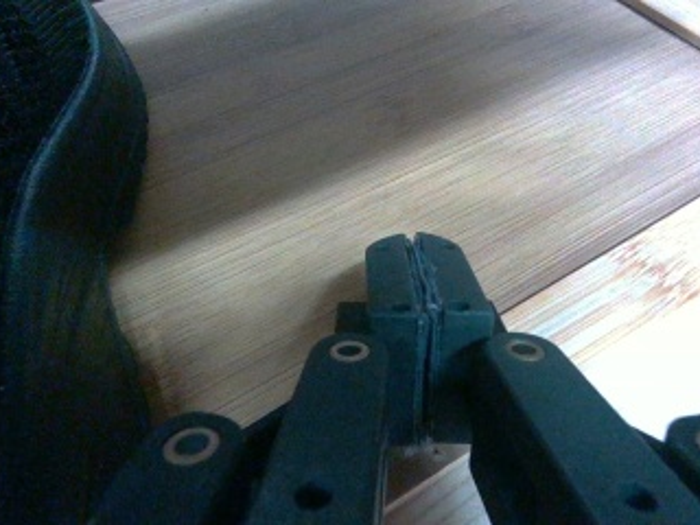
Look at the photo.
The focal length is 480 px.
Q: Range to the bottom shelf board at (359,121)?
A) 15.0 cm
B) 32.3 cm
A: A
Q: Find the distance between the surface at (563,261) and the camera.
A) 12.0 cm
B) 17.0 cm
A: A
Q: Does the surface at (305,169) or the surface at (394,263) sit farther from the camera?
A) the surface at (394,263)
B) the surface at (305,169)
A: B
